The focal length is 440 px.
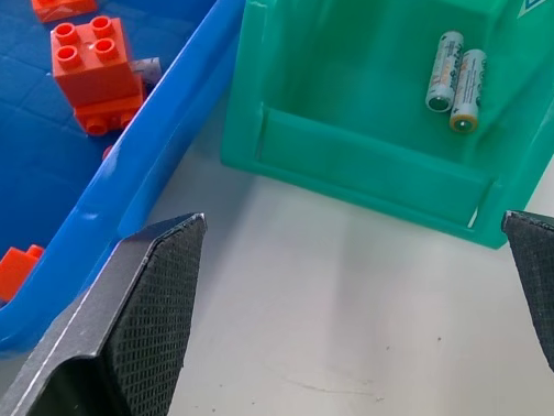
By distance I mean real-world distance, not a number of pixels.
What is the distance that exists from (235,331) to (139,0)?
0.20 m

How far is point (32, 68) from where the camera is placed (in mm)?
226

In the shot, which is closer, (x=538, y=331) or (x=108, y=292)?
(x=108, y=292)

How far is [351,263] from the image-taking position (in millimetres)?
200

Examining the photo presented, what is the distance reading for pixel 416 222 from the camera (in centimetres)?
20.1

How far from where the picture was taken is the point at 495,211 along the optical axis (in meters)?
0.18

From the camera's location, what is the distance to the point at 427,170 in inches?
7.26

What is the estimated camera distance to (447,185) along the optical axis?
0.19m

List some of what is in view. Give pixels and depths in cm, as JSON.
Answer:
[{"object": "brick", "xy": [97, 74], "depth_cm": 19.0}]

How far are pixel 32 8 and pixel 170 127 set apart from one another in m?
0.15

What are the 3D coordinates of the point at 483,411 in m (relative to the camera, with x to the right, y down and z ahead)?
(0.084, 0.083, 0.174)

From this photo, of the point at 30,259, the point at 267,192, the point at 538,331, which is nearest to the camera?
the point at 538,331

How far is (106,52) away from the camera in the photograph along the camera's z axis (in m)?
0.18

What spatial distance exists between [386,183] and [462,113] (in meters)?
0.07

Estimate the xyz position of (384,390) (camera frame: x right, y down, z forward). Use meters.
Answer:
(0.044, 0.075, 0.176)

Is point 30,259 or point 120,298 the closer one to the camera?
point 120,298

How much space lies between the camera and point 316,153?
192mm

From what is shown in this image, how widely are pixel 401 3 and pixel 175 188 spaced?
185 mm
